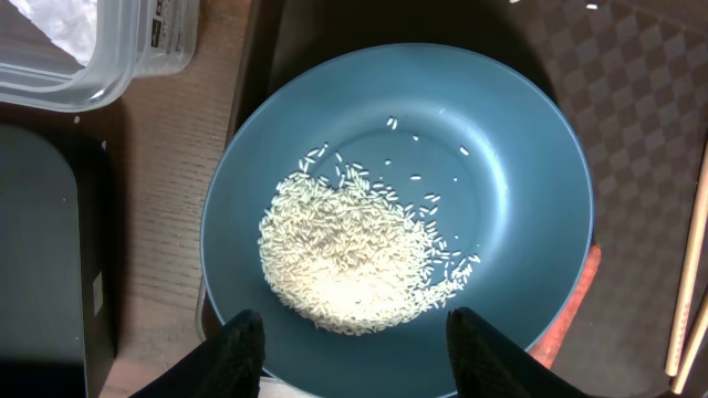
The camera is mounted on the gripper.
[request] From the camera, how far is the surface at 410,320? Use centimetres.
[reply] Roughly 24.8 centimetres.
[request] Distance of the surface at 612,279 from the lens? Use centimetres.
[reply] It's roughly 26.3 centimetres from the lens.
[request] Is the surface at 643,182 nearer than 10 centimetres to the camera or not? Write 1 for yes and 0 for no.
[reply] 0
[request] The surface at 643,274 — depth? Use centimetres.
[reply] Looks like 26.5 centimetres.
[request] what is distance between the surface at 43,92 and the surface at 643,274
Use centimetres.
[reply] 35.3 centimetres
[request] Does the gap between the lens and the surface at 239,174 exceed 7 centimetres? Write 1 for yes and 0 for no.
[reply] 1
